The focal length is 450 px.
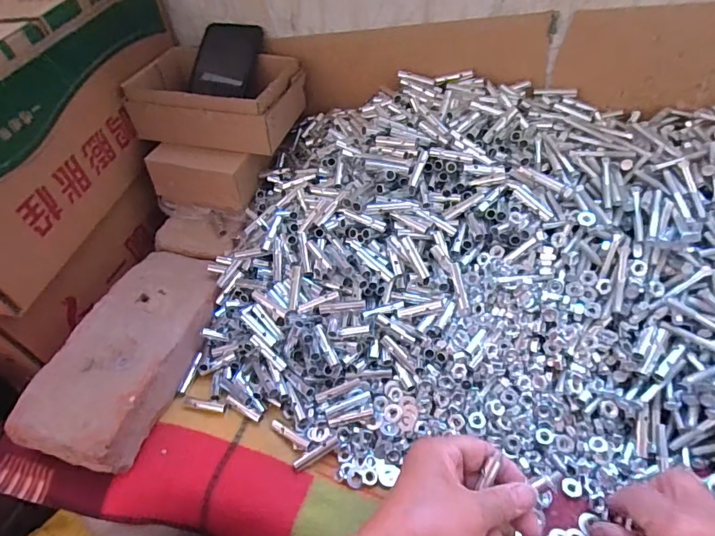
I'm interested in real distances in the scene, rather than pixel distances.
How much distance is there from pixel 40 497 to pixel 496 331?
44.2 cm

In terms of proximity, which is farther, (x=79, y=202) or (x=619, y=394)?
(x=79, y=202)

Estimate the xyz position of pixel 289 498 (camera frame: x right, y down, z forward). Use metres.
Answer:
(-0.057, 0.193, 0.373)

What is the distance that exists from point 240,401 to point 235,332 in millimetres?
74

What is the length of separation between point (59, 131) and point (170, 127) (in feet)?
0.382

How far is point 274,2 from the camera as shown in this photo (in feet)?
1.753

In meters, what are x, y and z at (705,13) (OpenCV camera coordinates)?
(0.324, -0.238, 0.427)

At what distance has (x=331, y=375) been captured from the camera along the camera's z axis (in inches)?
16.47

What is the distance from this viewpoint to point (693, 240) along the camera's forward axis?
379mm

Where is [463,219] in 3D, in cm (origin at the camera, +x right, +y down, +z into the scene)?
(10.6, -4.9, 45.2)

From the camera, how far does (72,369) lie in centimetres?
41.1

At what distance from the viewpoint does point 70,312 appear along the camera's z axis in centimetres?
50.3

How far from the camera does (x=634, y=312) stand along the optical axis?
38.4 cm

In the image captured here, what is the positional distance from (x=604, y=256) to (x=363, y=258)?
21.5 centimetres

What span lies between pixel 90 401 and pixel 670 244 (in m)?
0.515

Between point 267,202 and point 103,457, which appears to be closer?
point 103,457

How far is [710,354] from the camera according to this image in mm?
375

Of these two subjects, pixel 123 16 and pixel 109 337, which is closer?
pixel 109 337

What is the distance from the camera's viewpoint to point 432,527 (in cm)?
26.5

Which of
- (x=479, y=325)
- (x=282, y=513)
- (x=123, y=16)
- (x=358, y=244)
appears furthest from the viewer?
(x=123, y=16)

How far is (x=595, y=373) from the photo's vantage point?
385 millimetres

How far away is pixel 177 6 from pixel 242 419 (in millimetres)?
524

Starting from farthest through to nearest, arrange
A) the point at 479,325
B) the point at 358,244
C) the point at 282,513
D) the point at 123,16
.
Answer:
the point at 123,16 → the point at 358,244 → the point at 479,325 → the point at 282,513
